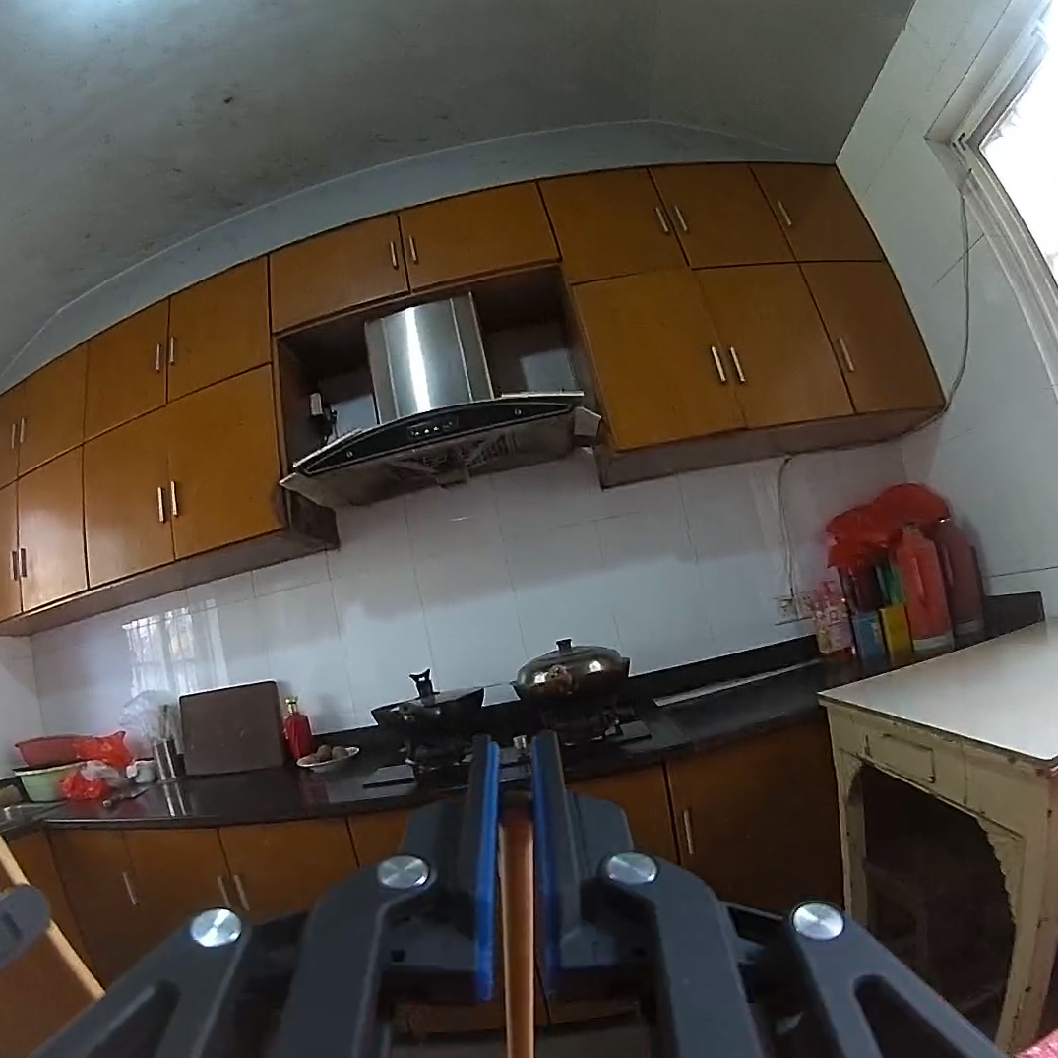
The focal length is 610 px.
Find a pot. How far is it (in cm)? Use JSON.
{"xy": [574, 671], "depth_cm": 148.2}
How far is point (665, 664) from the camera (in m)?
1.817
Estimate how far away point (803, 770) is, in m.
1.236
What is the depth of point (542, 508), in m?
1.873
